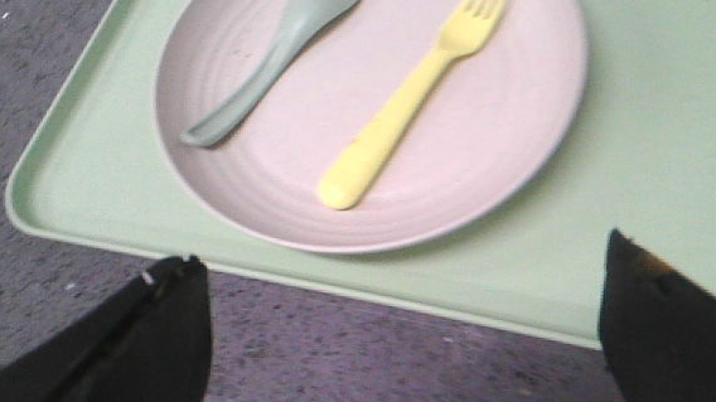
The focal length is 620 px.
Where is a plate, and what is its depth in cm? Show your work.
Position in the image: (494, 121)
Opposite edges: (157, 120), (583, 34)
Size in pixels = √((583 − 157)² + (120 − 34)²) = 435 px
True size ≈ 21.7 cm
Distance = focal length × true size ÷ size in pixels = 620 × 21.7 ÷ 435 = 30.9 cm
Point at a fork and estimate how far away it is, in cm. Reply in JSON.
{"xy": [469, 27], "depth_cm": 34.2}
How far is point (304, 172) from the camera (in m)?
0.316
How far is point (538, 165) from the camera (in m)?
0.265
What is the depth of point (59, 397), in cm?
7.1
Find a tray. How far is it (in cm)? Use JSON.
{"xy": [671, 156], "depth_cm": 28.7}
